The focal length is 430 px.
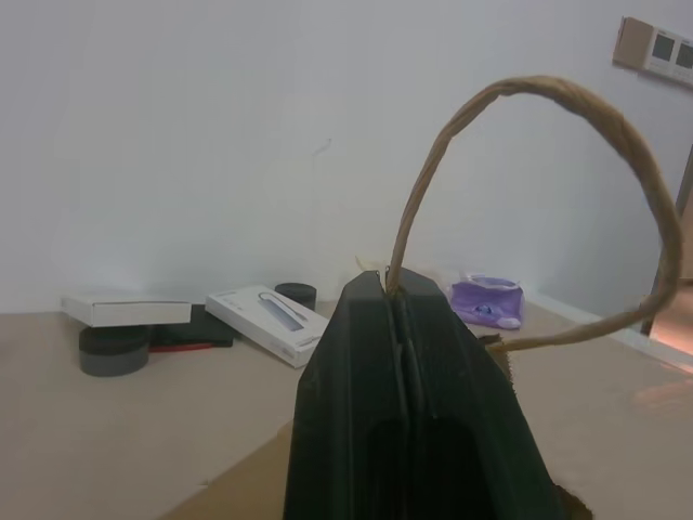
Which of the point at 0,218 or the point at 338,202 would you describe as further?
the point at 338,202

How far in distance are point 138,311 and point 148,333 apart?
3.0 cm

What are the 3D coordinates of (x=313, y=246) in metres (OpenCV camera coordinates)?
(-0.051, -0.023, 0.666)

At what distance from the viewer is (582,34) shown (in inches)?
31.37

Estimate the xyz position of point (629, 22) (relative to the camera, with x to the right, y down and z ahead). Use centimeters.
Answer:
(57.0, -48.1, 84.4)

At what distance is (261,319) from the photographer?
519 millimetres

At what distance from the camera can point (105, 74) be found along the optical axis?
0.50 meters

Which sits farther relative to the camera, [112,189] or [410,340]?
[112,189]

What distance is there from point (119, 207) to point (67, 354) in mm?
191

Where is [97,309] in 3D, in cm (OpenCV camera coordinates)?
(-25.0, 4.8, 42.6)

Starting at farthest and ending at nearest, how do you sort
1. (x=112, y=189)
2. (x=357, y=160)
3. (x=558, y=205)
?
(x=558, y=205)
(x=357, y=160)
(x=112, y=189)

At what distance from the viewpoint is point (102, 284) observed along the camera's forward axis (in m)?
0.55

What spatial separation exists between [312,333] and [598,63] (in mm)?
780

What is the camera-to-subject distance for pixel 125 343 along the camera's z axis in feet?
1.42

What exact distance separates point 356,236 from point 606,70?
0.62 meters

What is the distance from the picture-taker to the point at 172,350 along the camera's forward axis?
0.48m

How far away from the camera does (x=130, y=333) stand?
44.4cm

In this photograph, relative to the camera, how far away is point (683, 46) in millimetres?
921

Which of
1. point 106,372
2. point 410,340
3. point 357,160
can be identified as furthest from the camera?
point 357,160

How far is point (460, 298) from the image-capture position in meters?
0.69

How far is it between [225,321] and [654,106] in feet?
3.26

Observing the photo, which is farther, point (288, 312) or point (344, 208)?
point (344, 208)

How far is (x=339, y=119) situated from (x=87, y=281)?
16.23 inches
